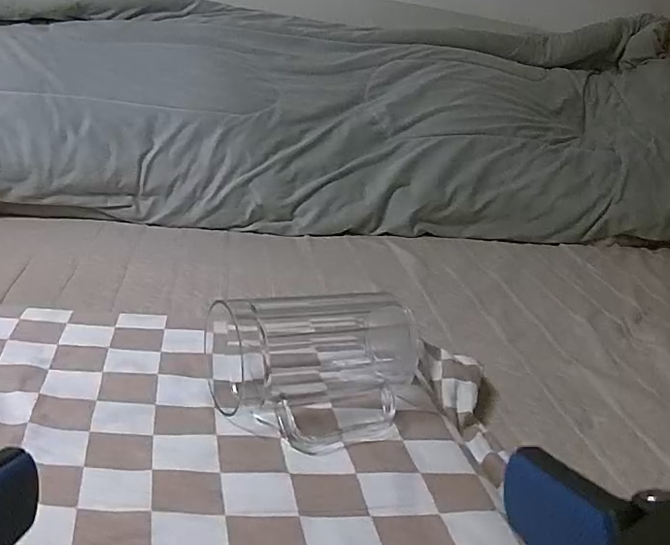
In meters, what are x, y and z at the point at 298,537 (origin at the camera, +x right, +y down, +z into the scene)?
(-0.017, 0.136, 0.355)

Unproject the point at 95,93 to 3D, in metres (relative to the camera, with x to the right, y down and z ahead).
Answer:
(-0.389, -0.294, 1.117)

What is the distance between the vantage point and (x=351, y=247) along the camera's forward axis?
1122mm

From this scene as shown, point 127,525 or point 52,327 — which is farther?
point 52,327

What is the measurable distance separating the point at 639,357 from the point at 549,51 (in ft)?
3.03

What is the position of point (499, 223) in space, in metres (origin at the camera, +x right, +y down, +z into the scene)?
(0.284, -0.083, 1.225)

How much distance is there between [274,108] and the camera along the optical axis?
1.20 m

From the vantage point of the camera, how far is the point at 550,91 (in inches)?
56.36

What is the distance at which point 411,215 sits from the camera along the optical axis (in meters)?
1.20

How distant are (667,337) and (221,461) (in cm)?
69.1

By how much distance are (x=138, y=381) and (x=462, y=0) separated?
1.31 meters

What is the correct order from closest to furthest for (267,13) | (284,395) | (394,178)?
(284,395), (394,178), (267,13)

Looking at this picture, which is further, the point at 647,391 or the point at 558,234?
the point at 558,234

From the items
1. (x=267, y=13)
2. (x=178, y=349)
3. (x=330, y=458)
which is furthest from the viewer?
(x=267, y=13)

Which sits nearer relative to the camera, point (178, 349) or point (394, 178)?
point (178, 349)

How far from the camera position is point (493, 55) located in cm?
146.3

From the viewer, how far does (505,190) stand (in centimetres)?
123.4

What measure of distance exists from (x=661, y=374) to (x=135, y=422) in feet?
1.99

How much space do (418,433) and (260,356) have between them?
135 millimetres

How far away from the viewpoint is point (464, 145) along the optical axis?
1257mm

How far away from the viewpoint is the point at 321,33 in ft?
4.55

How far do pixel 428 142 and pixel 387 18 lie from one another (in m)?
0.39

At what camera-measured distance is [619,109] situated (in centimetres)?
142.9
